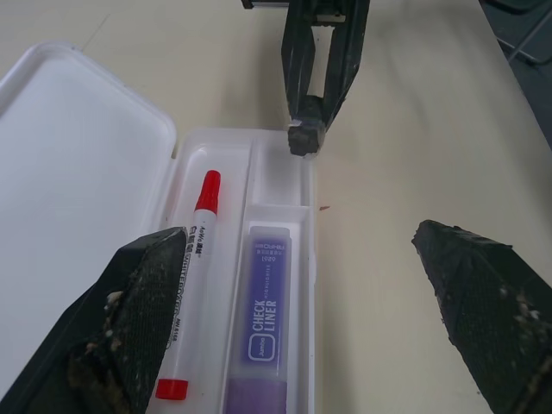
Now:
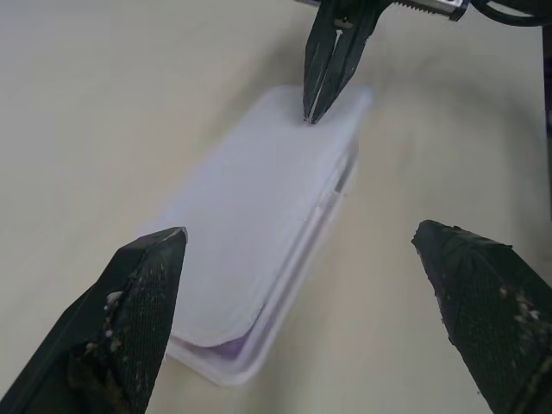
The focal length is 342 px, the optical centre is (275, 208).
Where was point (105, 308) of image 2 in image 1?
on the gripper
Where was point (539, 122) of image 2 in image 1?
[485, 39]
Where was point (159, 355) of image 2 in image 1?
on the gripper
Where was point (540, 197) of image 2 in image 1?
[520, 124]
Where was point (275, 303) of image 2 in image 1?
[293, 387]
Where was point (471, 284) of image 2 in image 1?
on the gripper
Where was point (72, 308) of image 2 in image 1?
on the gripper
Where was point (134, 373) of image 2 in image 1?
on the gripper
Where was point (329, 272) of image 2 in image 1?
[339, 315]
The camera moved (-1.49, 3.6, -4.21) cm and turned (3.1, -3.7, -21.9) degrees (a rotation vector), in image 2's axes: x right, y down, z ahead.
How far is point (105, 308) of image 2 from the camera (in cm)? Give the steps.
Same point in image 1: it moves with the camera, so can't triangulate
Depth ≈ 6.1 cm
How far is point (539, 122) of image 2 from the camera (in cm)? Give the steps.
Same point in image 1: (485, 39)
Lens distortion: small
Without the rotation = (485, 39) rotated by (-3.1, 3.7, 21.9) degrees = (559, 150)
Disparity in y = 150 − 122 = 28 px
Pixels from centre = 150 − 208 = -58 px
Depth = (focal length × move down − pixels from centre × move ahead) / disparity = (342 × 3.6 − (-58) × (-4.21)) / 28 = (1231.2 − 244.18) / 28 = 987.02 / 28 = 35.3 cm
